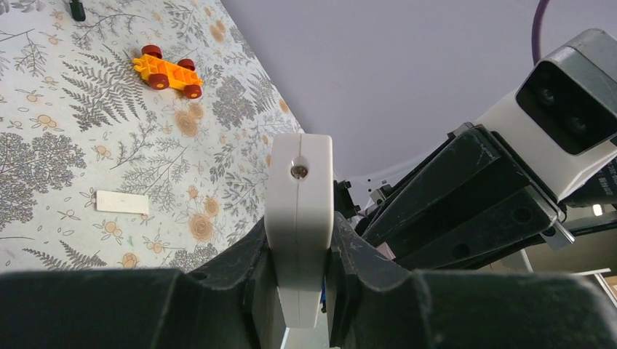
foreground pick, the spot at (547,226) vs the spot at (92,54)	the spot at (547,226)
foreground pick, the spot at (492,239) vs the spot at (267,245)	the spot at (267,245)
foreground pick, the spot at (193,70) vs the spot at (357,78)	the spot at (193,70)
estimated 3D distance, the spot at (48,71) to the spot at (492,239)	458mm
